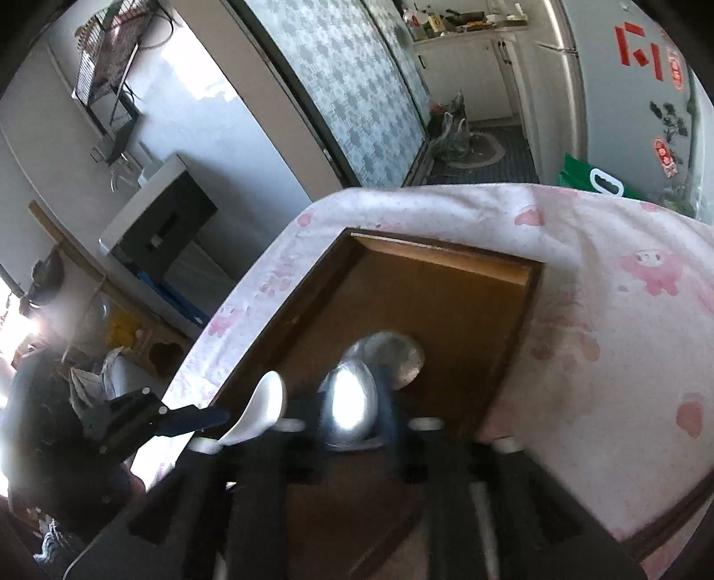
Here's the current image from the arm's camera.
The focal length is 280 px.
Relative to the camera, pixel (x=376, y=167) sits at a depth of 0.951 m.
The distance of pixel (x=145, y=151) from pixel (x=191, y=126) is about 0.343 m.
The nearer to the camera, of pixel (x=145, y=151) and pixel (x=191, y=126), is pixel (x=191, y=126).
From the lens, pixel (x=334, y=72) is about 0.690 m away.
